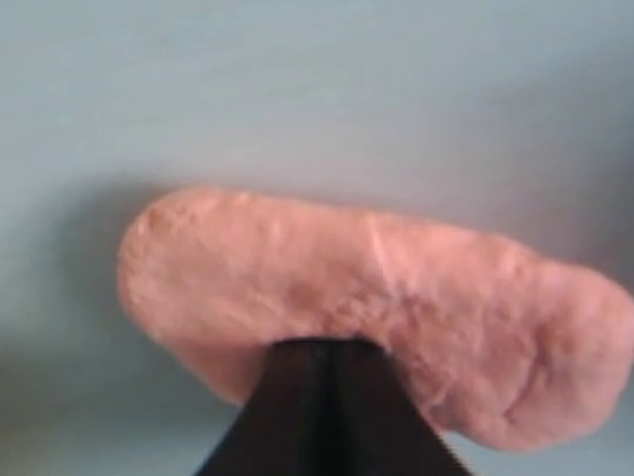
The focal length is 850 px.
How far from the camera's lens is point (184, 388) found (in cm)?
14.1

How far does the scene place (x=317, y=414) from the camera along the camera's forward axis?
9.6 cm

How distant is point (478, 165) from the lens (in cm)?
11.7

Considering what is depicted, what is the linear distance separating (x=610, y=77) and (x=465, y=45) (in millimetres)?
19

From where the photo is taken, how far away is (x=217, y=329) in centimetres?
11.8

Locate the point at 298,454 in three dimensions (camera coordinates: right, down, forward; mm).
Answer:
(-2, 21, 87)

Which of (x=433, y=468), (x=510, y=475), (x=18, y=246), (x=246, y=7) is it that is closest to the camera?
(x=433, y=468)

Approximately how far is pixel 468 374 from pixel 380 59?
0.141 feet

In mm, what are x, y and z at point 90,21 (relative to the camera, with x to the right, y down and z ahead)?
(-29, -28, 108)

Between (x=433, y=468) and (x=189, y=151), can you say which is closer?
(x=433, y=468)

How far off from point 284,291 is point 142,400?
0.140 feet

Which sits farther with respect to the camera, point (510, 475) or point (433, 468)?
point (510, 475)

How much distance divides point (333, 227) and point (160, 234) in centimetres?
2.3

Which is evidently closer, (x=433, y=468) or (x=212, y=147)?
(x=433, y=468)

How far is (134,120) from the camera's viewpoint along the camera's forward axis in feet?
0.379

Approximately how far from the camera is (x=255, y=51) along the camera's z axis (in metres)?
0.109

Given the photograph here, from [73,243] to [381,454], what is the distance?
6.2cm

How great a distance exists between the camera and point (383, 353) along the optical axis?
113mm

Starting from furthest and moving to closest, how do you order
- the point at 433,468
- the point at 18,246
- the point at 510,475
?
1. the point at 510,475
2. the point at 18,246
3. the point at 433,468

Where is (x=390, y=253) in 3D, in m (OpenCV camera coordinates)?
(0.009, 0.002, 0.109)

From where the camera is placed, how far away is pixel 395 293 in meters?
0.110

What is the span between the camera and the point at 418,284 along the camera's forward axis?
110 millimetres

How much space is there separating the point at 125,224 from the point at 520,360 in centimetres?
5.8
